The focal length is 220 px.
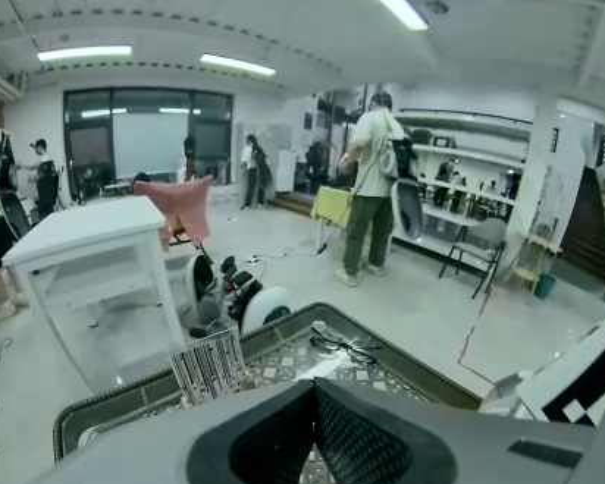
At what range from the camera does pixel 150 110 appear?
3.703m

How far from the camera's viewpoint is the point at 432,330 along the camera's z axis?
1413 mm

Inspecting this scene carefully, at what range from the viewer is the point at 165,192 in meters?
1.537

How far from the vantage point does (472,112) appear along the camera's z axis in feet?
19.234

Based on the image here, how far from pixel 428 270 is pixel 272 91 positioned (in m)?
5.234

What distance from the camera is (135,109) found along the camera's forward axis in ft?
11.516

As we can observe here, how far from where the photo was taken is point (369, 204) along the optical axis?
1.847 meters

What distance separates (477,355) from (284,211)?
3.963 meters

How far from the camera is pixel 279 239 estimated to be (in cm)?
293.5

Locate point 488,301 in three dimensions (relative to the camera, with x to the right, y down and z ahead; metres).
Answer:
(1.879, 0.552, 1.793)

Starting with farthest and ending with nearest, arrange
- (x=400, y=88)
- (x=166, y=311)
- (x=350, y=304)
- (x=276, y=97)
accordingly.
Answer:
(x=400, y=88), (x=276, y=97), (x=350, y=304), (x=166, y=311)

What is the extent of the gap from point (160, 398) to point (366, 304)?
1635mm

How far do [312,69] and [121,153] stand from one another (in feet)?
12.873

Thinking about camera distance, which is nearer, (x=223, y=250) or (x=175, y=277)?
(x=175, y=277)

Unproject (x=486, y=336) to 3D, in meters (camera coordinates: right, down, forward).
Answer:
(1.437, 0.698, 1.323)

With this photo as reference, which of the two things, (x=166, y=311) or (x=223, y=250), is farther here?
(x=223, y=250)

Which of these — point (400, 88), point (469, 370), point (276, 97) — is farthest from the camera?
point (400, 88)

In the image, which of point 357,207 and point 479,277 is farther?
point 479,277

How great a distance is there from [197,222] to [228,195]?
343.1cm

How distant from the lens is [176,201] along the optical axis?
1621mm

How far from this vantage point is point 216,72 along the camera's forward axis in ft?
12.756

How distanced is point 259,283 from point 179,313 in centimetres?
72.0

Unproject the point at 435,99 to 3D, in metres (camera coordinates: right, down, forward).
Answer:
(4.646, -5.254, 6.666)
